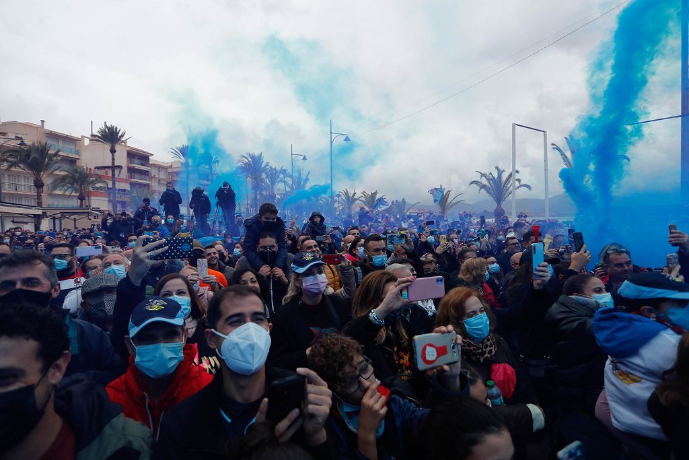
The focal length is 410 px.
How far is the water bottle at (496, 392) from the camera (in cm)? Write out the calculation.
Edges: (487, 380), (499, 405)
Real size ≈ 19.1 cm
Size in pixels = √((499 − 487)² + (405 − 380)²) = 28 px
Depth = focal length × real size / size in pixels = 410 × 19.1 / 28 = 279.7 cm
